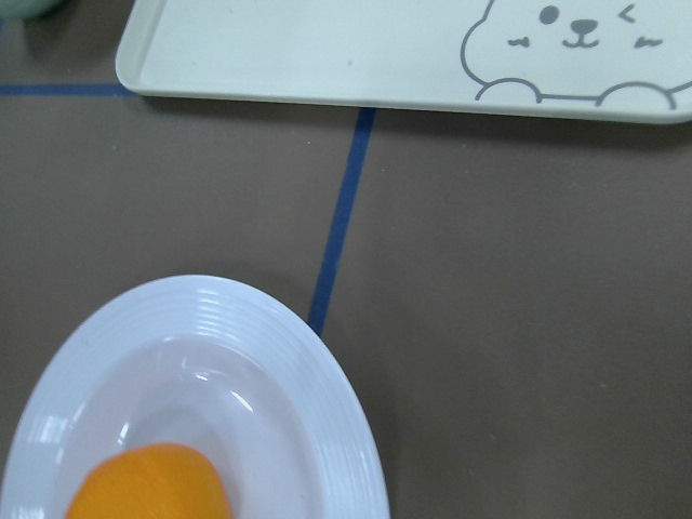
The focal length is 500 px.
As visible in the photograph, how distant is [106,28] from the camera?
0.40 metres

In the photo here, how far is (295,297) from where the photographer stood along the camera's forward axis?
0.27 m

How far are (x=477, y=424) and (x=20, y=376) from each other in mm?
303

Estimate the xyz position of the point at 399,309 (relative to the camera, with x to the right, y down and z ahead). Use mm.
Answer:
(26, 25, 244)

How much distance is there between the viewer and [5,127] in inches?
16.49

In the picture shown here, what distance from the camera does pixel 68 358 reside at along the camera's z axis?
0.901 feet

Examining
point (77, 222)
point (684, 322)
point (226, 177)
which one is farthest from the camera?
point (77, 222)

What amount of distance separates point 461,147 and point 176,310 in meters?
0.17

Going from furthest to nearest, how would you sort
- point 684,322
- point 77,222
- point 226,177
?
point 77,222
point 226,177
point 684,322

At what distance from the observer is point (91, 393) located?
10.59 inches

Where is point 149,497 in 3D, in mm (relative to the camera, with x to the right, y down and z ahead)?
(-85, 104, 216)

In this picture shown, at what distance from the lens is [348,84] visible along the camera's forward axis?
0.29 metres

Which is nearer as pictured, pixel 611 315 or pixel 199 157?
pixel 611 315

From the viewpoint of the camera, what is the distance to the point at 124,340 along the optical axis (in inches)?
10.54

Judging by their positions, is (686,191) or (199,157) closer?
(686,191)

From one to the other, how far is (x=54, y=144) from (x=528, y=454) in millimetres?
390

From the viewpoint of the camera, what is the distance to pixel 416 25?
0.921 feet

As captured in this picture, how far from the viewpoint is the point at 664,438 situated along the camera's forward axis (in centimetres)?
19.0

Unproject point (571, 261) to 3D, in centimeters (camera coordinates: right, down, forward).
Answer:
(9.9, 0.1, 22.0)

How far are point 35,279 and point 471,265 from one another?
0.31m

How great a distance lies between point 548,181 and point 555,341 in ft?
0.24

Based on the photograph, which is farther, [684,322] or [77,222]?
[77,222]

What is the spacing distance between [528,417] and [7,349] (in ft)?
1.13
